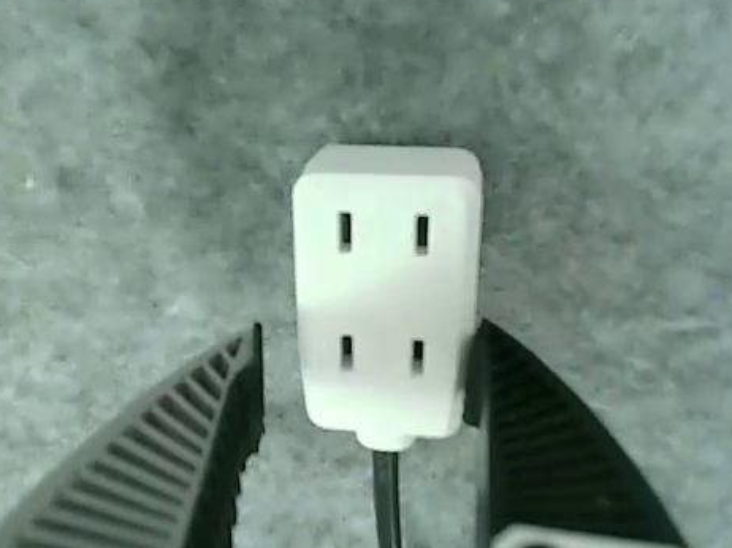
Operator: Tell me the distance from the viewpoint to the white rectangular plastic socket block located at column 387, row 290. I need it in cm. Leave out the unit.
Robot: 11.0
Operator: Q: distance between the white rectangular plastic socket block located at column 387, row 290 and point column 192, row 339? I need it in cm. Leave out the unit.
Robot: 5.3
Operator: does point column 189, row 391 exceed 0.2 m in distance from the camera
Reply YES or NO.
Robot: NO
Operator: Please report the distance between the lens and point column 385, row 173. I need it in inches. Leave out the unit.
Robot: 4.1
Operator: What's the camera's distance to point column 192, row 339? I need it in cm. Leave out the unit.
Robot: 14.6
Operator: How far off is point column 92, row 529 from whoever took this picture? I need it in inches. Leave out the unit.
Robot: 3.2
